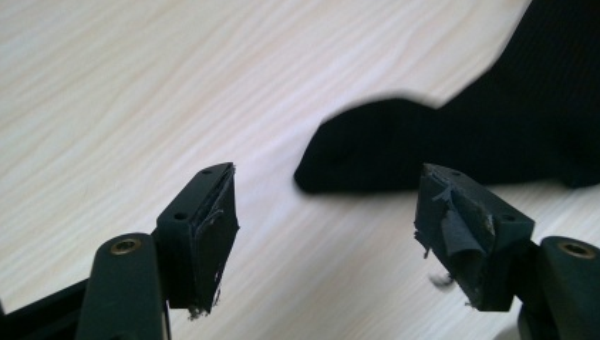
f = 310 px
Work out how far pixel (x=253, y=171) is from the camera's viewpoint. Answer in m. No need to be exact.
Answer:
Approximately 0.18 m.
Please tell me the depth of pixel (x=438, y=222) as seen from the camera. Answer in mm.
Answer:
Pixel (x=438, y=222) sits about 91 mm away.
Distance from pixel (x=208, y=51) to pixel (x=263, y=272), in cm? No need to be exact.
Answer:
Estimated: 16 cm.
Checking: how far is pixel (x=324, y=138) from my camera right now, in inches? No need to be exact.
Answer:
7 in or so.
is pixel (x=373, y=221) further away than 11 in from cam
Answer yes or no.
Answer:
no
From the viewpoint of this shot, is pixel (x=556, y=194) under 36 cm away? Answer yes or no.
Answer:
yes
